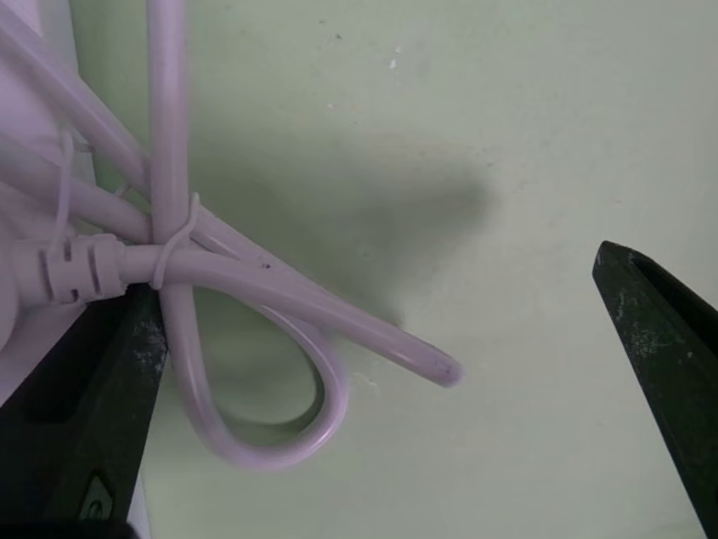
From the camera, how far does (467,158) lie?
149 mm

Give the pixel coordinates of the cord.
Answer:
[265,296]

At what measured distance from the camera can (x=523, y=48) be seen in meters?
0.147

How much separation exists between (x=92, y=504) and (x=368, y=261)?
8.9 centimetres

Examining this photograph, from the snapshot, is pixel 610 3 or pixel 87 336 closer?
pixel 87 336

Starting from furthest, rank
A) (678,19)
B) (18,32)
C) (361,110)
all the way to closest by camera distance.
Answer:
(678,19), (361,110), (18,32)

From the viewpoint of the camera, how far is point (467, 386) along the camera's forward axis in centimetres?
16.2

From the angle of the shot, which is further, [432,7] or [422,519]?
[422,519]

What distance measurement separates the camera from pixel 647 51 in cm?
15.9

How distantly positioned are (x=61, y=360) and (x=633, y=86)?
16.2 centimetres

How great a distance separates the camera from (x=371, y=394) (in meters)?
0.153

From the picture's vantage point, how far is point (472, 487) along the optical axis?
0.555 feet

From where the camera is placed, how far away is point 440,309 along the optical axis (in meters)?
0.155

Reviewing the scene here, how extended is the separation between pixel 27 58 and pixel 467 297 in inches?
4.61

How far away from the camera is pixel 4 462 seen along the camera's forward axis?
66mm

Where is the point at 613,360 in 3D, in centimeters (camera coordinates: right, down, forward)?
(8.2, 2.9, 17.6)

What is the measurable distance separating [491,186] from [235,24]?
78 millimetres

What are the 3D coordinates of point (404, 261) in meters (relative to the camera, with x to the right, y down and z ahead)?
(0.012, -0.002, 0.149)
